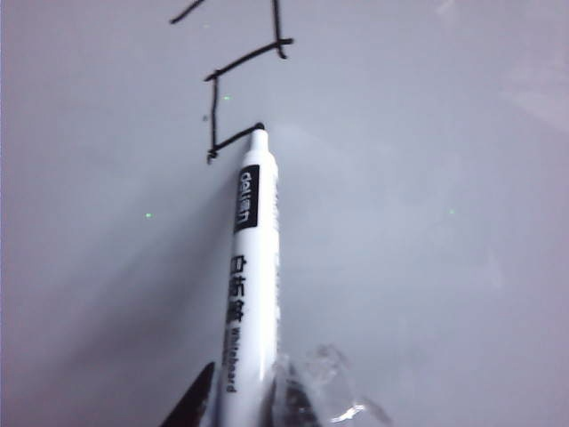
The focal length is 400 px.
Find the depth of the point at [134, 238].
20.3 centimeters.

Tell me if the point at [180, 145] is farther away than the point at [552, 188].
Yep.

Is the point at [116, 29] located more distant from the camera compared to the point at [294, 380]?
Yep.

